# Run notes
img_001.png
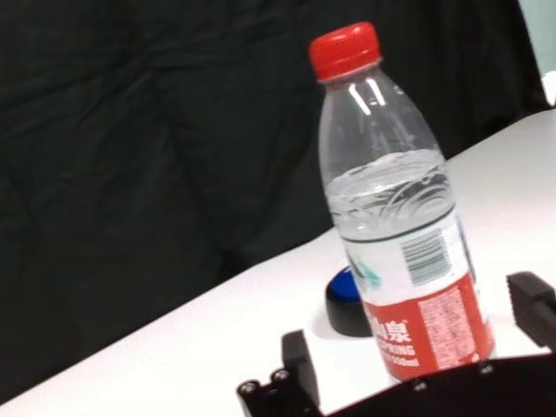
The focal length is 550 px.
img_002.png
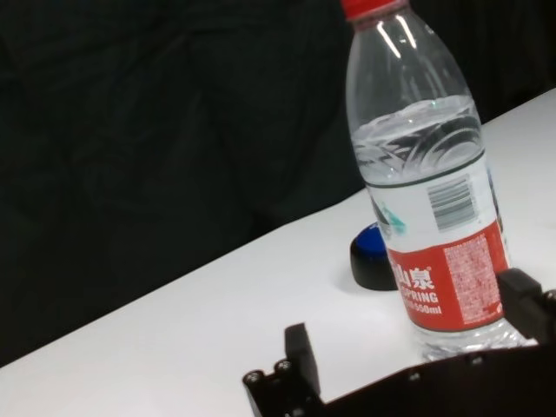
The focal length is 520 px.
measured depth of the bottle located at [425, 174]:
26 centimetres
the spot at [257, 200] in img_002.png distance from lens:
66 centimetres
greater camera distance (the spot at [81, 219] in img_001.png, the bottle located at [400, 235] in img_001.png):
the spot at [81, 219] in img_001.png
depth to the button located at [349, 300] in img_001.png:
44 centimetres
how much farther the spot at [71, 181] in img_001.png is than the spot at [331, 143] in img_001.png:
27 centimetres
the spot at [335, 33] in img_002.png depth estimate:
63 centimetres
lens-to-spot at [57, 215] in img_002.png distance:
54 centimetres
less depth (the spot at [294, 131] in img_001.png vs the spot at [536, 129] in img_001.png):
the spot at [294, 131] in img_001.png
